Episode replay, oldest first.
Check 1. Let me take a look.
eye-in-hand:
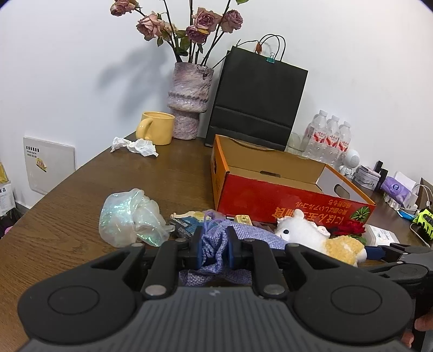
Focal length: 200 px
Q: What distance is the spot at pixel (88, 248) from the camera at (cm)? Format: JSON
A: {"answer_cm": 18.2}
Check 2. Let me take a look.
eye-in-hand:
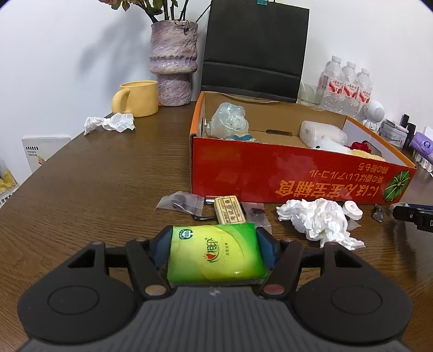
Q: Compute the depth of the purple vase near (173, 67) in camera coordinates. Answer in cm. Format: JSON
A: {"answer_cm": 43.9}
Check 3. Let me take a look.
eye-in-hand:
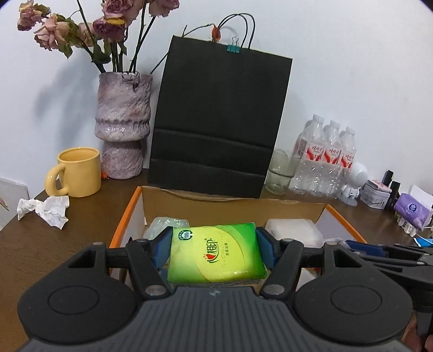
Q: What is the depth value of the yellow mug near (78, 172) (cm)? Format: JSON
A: {"answer_cm": 31.4}
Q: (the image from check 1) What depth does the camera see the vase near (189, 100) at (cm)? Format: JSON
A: {"answer_cm": 55.8}
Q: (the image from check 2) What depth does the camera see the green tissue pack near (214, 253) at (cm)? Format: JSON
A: {"answer_cm": 12.4}
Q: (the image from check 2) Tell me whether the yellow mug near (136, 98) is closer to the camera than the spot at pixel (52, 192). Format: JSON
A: {"answer": false}
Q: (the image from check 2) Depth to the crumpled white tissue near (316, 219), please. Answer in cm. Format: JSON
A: {"answer_cm": 15.6}
